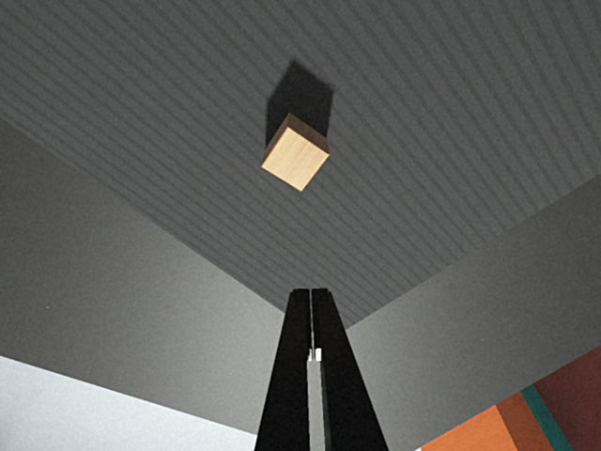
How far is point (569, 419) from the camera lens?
53.65 inches

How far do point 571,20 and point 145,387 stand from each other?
526 millimetres

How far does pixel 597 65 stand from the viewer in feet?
0.705

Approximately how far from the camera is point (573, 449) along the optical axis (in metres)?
1.309

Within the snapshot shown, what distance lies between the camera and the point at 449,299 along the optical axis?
1.080 feet

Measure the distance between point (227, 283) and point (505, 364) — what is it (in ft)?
1.081

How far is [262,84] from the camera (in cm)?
22.2

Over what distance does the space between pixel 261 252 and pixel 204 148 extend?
10.2cm

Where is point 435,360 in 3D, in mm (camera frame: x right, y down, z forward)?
(154, 154, 382)

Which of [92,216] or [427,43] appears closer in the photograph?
[427,43]

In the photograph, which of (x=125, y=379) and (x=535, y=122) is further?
(x=125, y=379)

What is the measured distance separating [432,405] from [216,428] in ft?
7.343

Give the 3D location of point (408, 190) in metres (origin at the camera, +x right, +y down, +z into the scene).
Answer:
(0.086, -0.028, 0.264)

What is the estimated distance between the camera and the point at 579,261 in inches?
11.92

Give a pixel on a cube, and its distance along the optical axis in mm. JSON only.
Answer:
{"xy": [295, 152], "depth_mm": 214}

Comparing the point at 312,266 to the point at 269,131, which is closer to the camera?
the point at 269,131

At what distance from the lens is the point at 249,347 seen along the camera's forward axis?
371 mm

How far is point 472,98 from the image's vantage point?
0.226 m
